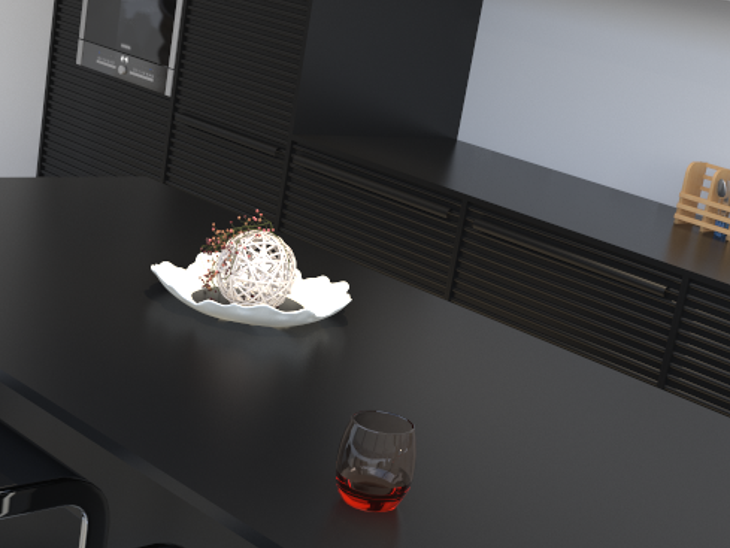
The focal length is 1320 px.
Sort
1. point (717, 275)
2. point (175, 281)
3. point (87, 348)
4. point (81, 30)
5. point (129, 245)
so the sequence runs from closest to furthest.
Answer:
1. point (87, 348)
2. point (175, 281)
3. point (129, 245)
4. point (717, 275)
5. point (81, 30)

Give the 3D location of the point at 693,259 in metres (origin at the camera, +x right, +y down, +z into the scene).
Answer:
(0.87, -0.04, 3.45)

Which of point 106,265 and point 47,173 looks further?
point 47,173

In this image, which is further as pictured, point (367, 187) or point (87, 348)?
point (367, 187)

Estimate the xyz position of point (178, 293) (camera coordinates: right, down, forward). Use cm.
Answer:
(-31, 3, 222)

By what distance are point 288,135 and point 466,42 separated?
0.85 metres

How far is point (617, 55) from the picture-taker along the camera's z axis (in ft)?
14.3

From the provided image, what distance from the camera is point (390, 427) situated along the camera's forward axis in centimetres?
163

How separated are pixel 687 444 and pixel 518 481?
0.39 meters

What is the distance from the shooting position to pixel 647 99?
14.1 ft

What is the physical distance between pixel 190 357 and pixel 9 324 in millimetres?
276

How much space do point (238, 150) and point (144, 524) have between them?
245 cm

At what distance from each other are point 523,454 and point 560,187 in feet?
8.03

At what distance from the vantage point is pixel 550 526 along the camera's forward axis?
1.63 metres

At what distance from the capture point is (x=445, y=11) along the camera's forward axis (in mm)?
4629

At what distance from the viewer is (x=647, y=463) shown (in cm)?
190

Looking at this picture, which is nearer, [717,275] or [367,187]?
[717,275]

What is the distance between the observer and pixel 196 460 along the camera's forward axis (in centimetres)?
165

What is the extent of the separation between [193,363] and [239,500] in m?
0.47

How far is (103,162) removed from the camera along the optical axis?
5046mm

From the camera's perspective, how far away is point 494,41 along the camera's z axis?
4.73m

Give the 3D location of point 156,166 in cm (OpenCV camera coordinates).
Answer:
(-75, -38, 482)

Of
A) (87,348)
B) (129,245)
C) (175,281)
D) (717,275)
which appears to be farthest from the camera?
(717,275)
